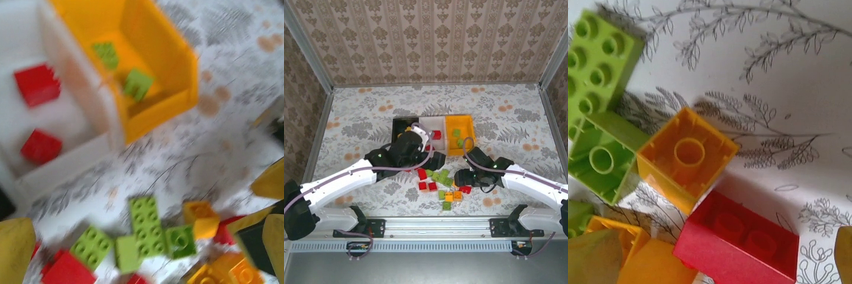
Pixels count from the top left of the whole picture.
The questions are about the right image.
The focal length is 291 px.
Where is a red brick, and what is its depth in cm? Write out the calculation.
Location: (740, 245)
Endpoints: (685, 222), (795, 281)
Size in pixels = sqrt((795 - 685)**2 + (281 - 222)**2) = 125 px
Real size ~ 4.7 cm
Distance = focal length * real size / size in pixels = 291 * 4.7 / 125 = 10.9 cm
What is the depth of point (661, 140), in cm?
12.2
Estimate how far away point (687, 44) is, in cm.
13.4
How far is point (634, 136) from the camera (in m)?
0.135
